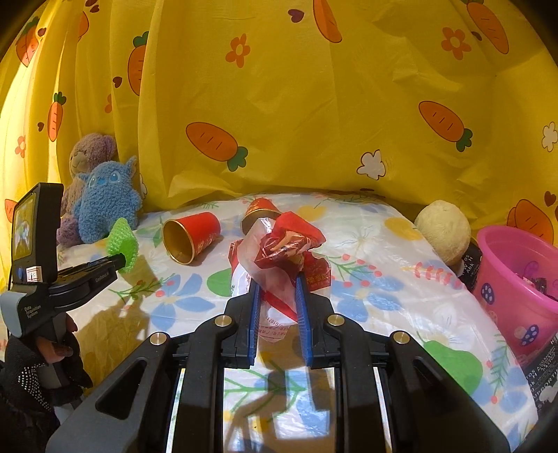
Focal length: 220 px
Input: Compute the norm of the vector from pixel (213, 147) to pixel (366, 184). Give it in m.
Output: Around 0.354 m.
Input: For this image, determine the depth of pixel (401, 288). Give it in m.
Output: Around 0.232 m.
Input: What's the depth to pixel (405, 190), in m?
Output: Around 0.410 m.
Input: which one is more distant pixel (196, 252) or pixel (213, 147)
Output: Pixel (213, 147).
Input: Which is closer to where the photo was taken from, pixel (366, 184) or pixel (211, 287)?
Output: Pixel (211, 287).
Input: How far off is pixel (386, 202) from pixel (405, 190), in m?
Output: Around 0.056 m.
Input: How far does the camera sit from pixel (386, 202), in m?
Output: Around 0.450 m.
